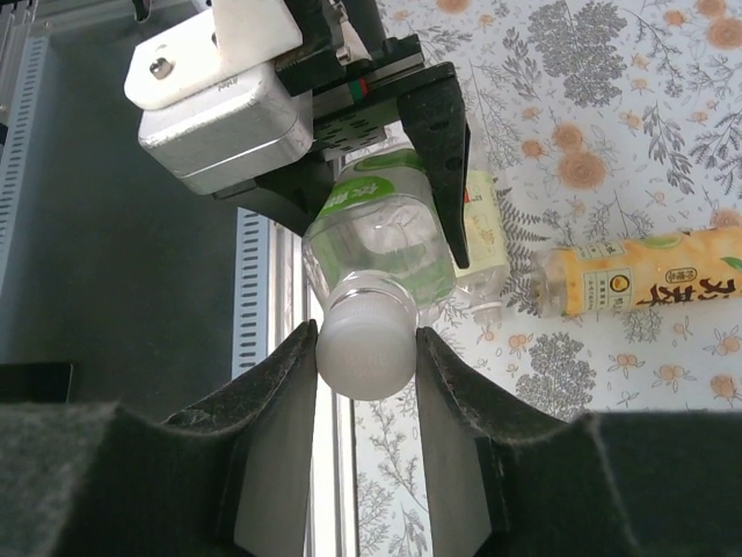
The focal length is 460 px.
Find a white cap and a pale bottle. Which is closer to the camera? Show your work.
White cap: pixel (365, 361), depth ≈ 13.8 cm
Pale bottle: pixel (486, 226), depth ≈ 42.0 cm
Compare the depths: 13.8 < 42.0
Closer: white cap
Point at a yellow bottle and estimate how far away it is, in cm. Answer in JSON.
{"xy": [649, 280], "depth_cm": 37.5}
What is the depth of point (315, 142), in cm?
19.6
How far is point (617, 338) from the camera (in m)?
0.422
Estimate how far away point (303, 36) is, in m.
0.109
